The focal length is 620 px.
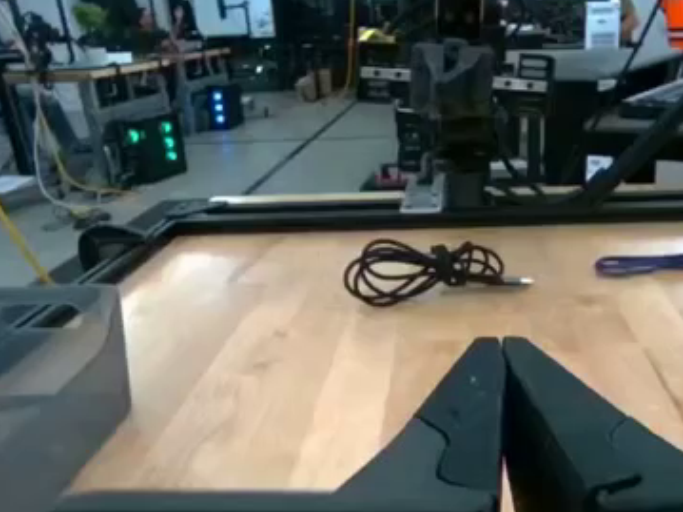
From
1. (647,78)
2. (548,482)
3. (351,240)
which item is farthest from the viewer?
(647,78)

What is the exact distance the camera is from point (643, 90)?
1144mm

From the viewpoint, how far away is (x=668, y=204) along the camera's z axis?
70.7 cm

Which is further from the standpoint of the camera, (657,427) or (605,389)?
(605,389)

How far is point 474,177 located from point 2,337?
1.650 feet

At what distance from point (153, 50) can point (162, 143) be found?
1.119m

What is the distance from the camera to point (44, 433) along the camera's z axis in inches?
13.62

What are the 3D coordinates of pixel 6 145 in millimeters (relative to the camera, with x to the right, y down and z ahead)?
(-2473, -826, 5061)

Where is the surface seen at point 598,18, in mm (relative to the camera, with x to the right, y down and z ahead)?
(643, -599, 1469)

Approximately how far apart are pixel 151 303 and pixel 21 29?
171.50 inches

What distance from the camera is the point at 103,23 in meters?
5.188

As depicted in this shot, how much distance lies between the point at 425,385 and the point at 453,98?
10.32 inches

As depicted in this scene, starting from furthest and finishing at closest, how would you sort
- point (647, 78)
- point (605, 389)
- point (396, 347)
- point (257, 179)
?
point (257, 179) > point (647, 78) > point (396, 347) > point (605, 389)

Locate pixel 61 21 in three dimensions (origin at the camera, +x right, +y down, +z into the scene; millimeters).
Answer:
(-2051, -1745, 4979)

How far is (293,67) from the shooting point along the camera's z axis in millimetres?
6413

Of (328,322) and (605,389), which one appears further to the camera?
(328,322)

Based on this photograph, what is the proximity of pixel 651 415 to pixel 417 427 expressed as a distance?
1.157ft

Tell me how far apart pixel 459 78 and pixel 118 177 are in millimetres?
4728

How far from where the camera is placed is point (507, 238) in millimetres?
682

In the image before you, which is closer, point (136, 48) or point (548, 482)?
point (548, 482)

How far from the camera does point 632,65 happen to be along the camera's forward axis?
109.3 centimetres

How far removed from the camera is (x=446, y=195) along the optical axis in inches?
30.08

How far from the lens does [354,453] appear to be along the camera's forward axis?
367 millimetres
